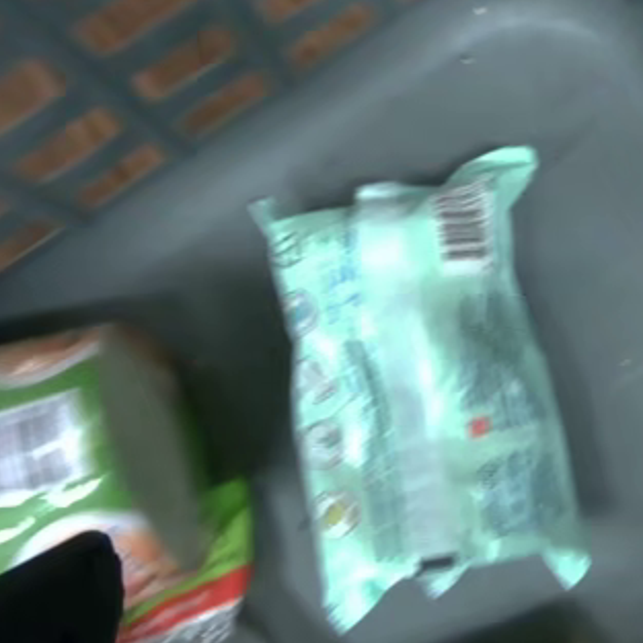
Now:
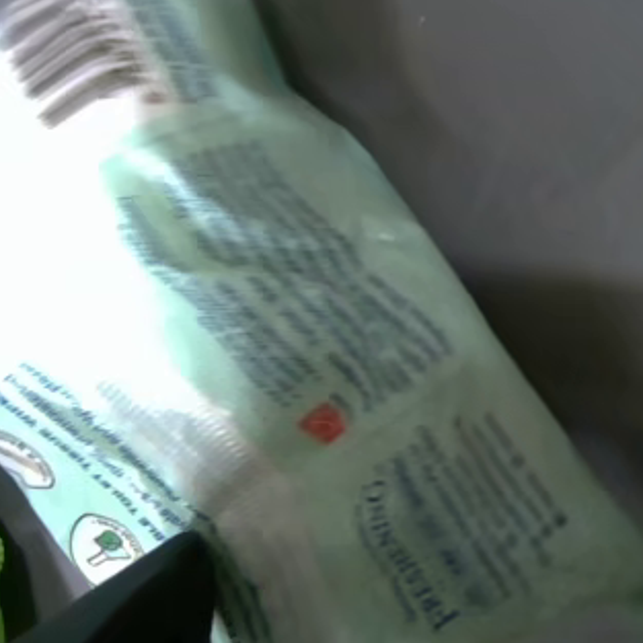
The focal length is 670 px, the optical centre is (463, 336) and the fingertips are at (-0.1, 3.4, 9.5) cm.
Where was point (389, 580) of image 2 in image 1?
[482, 508]
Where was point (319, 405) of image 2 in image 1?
[480, 417]
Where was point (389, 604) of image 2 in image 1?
[478, 518]
